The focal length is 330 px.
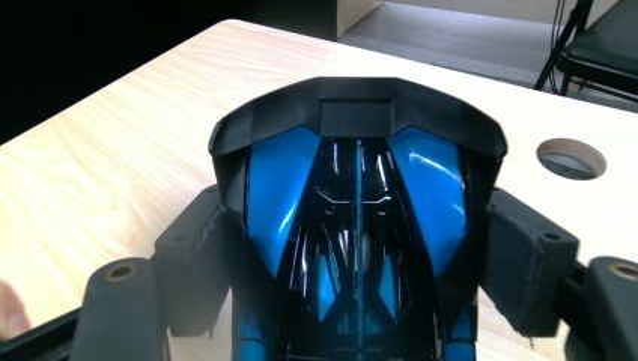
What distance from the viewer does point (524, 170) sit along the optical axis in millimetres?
270

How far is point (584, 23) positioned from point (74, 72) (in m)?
1.256

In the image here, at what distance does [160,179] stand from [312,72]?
22.3 centimetres

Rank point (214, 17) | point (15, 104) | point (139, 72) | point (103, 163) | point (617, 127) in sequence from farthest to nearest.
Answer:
point (214, 17), point (15, 104), point (139, 72), point (103, 163), point (617, 127)

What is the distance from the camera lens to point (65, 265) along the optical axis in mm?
274

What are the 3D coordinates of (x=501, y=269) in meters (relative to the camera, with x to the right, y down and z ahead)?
(0.039, 0.019, 0.069)

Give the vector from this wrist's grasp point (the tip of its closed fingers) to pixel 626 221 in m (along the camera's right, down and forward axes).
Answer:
(0.209, 0.023, 0.117)

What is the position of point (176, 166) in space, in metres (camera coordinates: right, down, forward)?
(-0.146, -0.014, 0.337)

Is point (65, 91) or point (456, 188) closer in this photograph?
point (456, 188)

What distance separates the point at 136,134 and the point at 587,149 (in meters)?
0.460

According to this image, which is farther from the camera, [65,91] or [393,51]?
[393,51]

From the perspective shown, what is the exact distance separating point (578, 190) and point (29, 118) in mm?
960

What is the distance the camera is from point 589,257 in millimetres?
216

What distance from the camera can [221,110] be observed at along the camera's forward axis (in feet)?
1.281

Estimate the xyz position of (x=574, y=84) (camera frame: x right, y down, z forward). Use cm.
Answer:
(93.9, -34.9, 119.1)

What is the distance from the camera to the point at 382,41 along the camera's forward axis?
1.724 m

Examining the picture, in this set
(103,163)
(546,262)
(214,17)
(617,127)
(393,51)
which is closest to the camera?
(546,262)

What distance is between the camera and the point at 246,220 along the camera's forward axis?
0.239ft

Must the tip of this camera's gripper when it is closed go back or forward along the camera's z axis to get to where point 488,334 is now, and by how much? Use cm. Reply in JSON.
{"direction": "forward", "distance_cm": 8.3}

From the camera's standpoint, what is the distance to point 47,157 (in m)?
0.380

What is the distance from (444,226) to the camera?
7.0 centimetres

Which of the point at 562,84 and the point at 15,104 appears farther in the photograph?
the point at 562,84

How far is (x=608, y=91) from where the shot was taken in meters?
0.949

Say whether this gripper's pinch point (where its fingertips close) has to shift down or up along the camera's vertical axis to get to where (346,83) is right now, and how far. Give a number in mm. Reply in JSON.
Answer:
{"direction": "up", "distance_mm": 28}

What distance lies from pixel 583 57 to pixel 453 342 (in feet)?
3.228

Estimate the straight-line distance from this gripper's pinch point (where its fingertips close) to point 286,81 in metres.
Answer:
0.330

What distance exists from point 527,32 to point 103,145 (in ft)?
6.136
